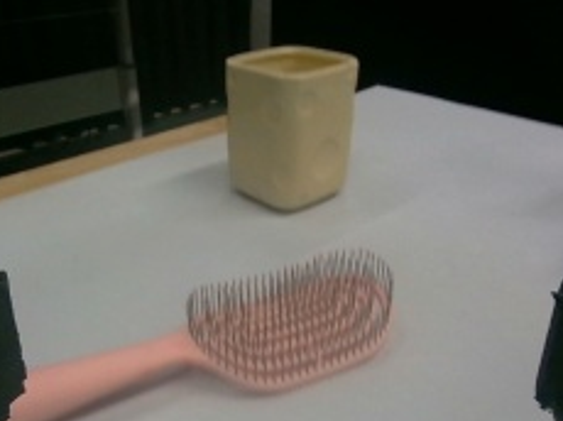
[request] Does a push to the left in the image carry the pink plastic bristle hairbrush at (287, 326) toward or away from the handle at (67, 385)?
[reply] Toward
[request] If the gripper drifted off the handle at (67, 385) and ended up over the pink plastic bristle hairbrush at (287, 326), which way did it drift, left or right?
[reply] Right
